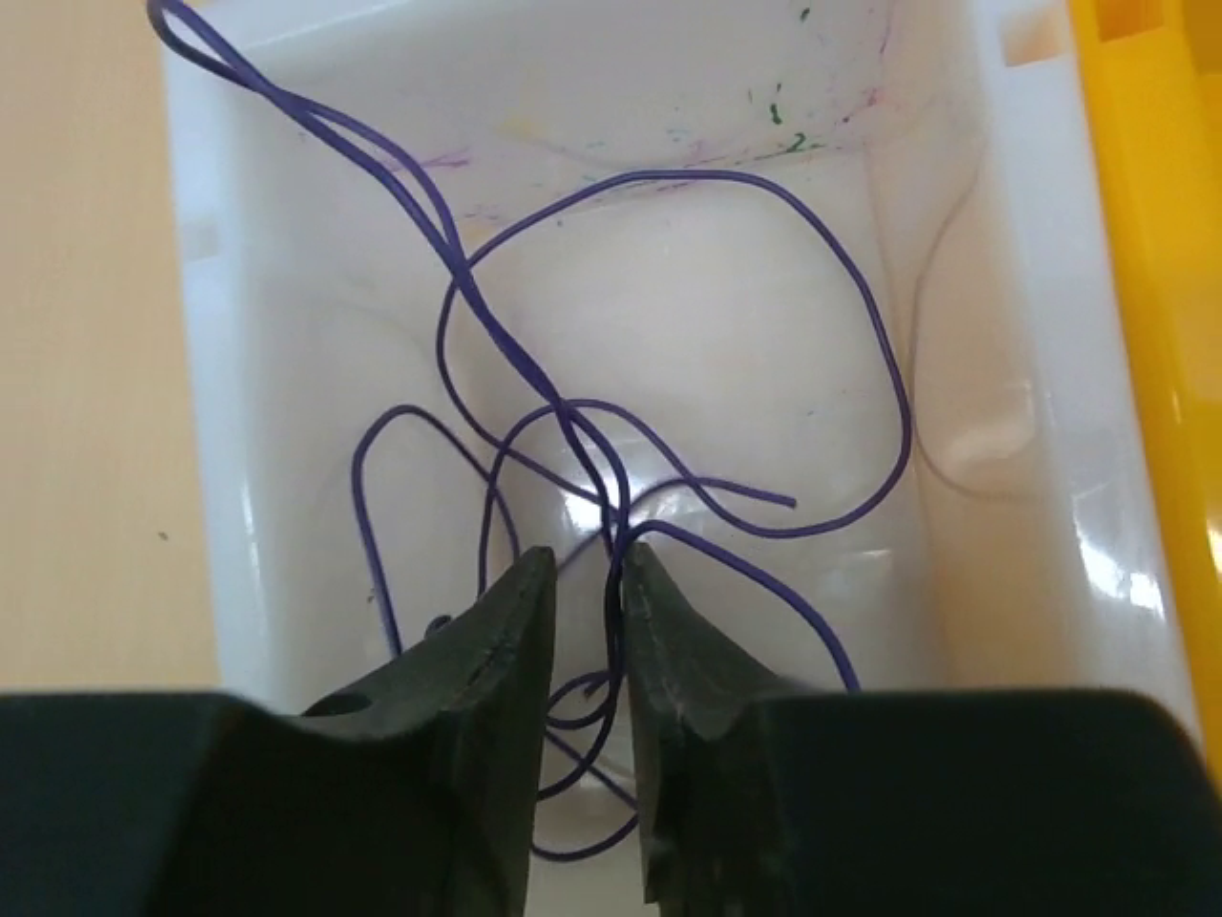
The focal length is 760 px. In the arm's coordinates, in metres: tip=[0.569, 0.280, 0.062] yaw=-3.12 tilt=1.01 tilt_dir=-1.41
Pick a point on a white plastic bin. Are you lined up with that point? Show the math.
White plastic bin: pixel (757, 373)
Where the gripper would land if lowered vertically: (612, 560)
Offset right in the picture ≈ 0.033 m
Offset up in the picture ≈ 0.040 m
Picture right, in the arm's axes = (cos(yaw), sin(yaw)) = (cos(-3.12), sin(-3.12)) = (-1.000, -0.022)
Picture up, in the arm's axes = (-sin(yaw), cos(yaw)) = (0.022, -1.000)
Move = offset right × picture right + offset up × picture up = 0.033 × (-1.000, -0.022) + 0.040 × (0.022, -1.000) = (-0.032, -0.041) m
Target = tip + move = (0.569, 0.280) + (-0.032, -0.041) = (0.537, 0.239) m
Distance to move = √((-0.032)² + (-0.041)²) = 0.052 m
Lined up (within 0.02 m)? 0.052 ≥ 0.02, so no
